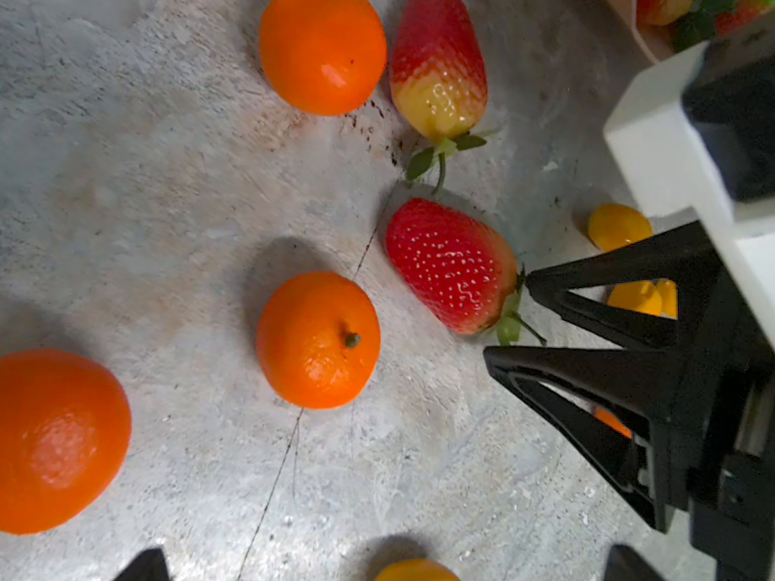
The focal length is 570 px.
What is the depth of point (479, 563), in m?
0.249
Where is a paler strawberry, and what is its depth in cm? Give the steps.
Pixel: (436, 62)
Edge pixels: (393, 92), (485, 77)
Span in pixels = sqrt((485 - 393)^2 + (92 - 77)^2) = 93 px
True span ≈ 3.6 cm
Distance from the camera = focal length * true span / span in pixels = 570 * 3.6 / 93 = 22.1 cm
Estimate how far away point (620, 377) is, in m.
0.186
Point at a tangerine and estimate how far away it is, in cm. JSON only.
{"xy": [30, 435], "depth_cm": 13.3}
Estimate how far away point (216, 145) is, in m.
0.188
